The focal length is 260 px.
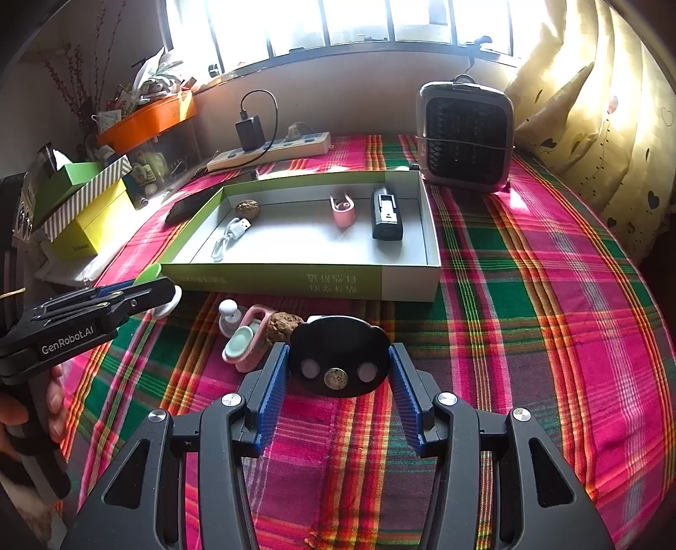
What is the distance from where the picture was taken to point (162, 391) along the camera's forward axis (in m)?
0.152

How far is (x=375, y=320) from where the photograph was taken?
174 millimetres

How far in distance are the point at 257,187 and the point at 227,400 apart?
0.888ft

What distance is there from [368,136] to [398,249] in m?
0.382

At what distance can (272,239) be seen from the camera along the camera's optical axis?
25.3 cm

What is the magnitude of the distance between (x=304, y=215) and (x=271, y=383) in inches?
8.45

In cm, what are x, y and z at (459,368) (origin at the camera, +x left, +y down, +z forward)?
(-7.5, 5.2, 14.0)

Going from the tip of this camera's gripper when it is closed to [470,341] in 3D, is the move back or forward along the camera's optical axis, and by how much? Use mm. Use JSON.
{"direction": "forward", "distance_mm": 22}

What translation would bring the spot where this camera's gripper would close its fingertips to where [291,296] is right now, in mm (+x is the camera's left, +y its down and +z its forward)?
(35, -26, 68)

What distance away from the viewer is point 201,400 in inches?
5.76

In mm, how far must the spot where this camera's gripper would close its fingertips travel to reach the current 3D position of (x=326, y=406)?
36

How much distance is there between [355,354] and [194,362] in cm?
13.2

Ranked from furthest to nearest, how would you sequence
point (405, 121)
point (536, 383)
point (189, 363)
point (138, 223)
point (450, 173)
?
point (405, 121) > point (138, 223) > point (450, 173) > point (189, 363) > point (536, 383)

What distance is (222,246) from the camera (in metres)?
0.248

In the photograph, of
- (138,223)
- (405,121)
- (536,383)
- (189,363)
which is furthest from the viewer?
(405,121)

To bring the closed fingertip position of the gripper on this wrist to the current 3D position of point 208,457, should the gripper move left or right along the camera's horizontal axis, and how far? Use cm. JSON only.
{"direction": "left", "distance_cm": 3.4}

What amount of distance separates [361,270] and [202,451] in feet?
0.438

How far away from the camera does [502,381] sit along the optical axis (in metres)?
0.127

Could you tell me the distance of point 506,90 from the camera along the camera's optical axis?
0.324 m

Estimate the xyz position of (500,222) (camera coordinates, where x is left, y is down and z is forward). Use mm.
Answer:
(-175, -65, 232)

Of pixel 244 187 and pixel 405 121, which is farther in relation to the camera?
pixel 405 121

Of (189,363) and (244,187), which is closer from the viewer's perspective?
(189,363)

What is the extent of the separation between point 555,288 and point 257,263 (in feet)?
0.795

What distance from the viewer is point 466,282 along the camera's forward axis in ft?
0.603

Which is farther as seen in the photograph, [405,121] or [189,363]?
[405,121]

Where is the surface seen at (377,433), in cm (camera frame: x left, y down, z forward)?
(-2.2, 8.1, 12.3)

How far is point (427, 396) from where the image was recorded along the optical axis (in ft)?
0.253
